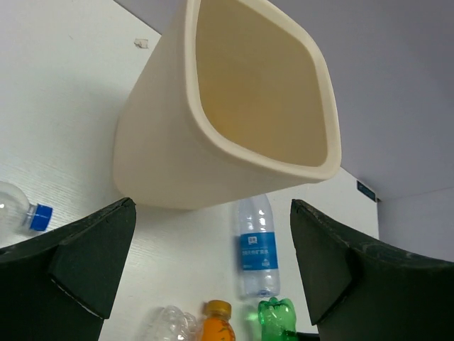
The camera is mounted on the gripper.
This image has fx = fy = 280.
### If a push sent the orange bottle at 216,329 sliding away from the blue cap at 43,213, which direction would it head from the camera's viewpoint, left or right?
Right

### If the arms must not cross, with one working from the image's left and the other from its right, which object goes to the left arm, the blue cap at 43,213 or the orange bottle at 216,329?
The blue cap

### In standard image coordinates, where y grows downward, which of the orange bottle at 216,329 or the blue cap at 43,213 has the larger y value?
The orange bottle

